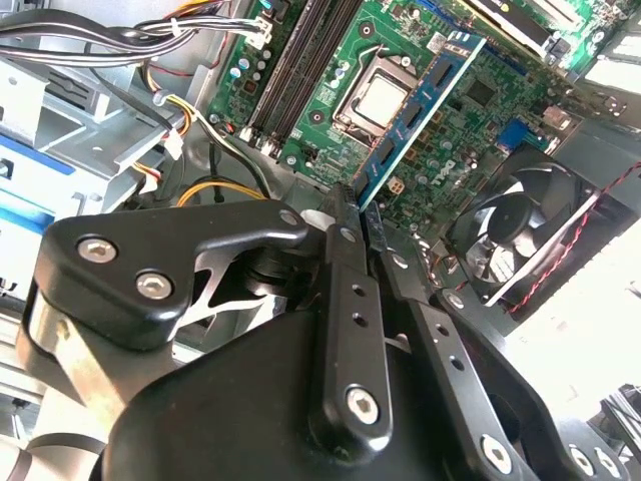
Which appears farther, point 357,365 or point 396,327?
point 396,327

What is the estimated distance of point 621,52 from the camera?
0.935ft

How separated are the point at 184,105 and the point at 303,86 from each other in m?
0.093

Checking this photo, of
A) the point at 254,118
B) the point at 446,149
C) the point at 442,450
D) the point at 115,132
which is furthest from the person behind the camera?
the point at 446,149

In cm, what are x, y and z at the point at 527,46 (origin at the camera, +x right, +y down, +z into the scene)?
(12.7, -11.6, 23.9)

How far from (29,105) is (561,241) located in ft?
0.921

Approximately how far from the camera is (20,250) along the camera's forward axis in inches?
8.33

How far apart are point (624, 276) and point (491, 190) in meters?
0.111

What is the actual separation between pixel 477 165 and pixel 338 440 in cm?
33.2

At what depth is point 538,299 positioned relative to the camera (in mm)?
234

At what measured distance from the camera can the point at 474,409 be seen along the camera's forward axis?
74 millimetres

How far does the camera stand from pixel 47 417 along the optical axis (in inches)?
17.21

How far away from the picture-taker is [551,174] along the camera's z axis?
25.2cm

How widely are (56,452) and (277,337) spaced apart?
1.544 ft

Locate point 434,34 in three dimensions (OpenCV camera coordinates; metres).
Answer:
(0.087, -0.153, 0.297)

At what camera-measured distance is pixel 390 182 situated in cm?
35.3

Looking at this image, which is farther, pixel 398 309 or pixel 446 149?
pixel 446 149

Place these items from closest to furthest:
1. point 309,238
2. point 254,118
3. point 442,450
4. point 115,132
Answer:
point 442,450 → point 309,238 → point 115,132 → point 254,118

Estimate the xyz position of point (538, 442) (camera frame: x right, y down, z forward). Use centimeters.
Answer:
(4.8, 4.5, 8.5)

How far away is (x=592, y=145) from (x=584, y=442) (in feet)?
0.816

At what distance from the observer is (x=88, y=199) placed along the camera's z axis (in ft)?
0.673

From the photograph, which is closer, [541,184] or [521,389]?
[521,389]

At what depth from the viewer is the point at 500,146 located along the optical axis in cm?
33.8
